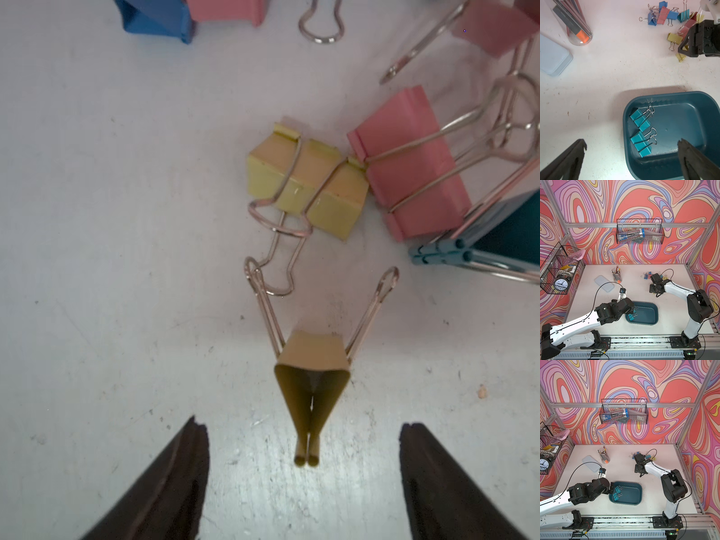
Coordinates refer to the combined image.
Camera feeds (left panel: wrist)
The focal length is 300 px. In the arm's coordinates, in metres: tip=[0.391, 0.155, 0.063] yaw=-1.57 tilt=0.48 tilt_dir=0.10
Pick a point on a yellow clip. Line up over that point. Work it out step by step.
Yellow clip: pixel (311, 389)
Where the gripper would land: (314, 428)
Error right in the picture ≈ -0.001 m
Error up in the picture ≈ 0.012 m
Picture right, in the arm's axes = (cos(yaw), sin(yaw)) = (cos(-1.57), sin(-1.57)) = (0.001, -1.000)
Picture up, in the arm's axes = (-sin(yaw), cos(yaw)) = (1.000, 0.001)
Move = error right × picture right + error up × picture up = -0.001 × (0.001, -1.000) + 0.012 × (1.000, 0.001) = (0.012, 0.001) m
New position = tip + move = (0.391, 0.155) + (0.012, 0.001) = (0.403, 0.156) m
Distance to move = √(0.012² + 0.001²) = 0.012 m
Lined up before moving (within 0.02 m)? 0.012 < 0.02, so yes
